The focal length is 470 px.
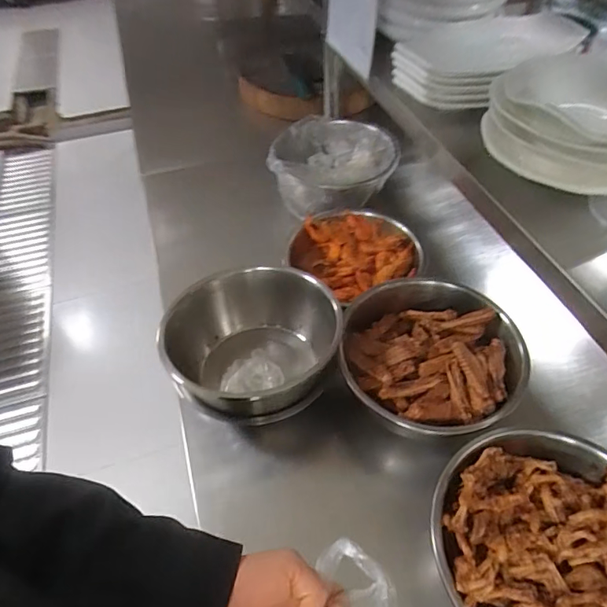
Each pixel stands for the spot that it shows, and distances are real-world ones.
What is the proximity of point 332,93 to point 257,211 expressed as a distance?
13.64 inches

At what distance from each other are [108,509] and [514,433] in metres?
0.482

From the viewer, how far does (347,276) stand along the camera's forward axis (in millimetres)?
886

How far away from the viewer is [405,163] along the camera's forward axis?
3.922 ft

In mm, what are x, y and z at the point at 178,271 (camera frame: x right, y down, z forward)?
(-353, -90, 1321)

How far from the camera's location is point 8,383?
1681 mm

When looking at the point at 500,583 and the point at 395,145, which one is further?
the point at 395,145

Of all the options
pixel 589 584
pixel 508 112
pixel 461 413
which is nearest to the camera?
pixel 589 584

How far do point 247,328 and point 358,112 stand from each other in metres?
0.765

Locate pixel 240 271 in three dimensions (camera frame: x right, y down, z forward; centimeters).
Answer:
(-10.5, -5.3, 78.5)

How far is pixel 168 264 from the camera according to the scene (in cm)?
130.2

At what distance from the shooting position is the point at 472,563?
1.619ft

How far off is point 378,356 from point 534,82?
0.438 m

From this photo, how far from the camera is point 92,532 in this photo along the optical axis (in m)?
0.357

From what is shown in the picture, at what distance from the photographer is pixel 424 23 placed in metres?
0.889

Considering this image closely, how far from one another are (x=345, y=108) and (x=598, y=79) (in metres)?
0.719

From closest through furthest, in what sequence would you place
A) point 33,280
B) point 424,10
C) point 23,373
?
point 424,10, point 23,373, point 33,280

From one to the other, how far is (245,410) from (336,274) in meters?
0.343

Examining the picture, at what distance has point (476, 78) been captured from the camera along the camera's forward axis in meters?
0.723

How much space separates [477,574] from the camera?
0.477m

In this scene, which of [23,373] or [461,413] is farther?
[23,373]

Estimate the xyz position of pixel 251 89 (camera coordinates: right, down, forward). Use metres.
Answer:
(-0.159, -0.662, 1.447)

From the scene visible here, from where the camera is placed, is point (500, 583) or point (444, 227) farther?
point (444, 227)
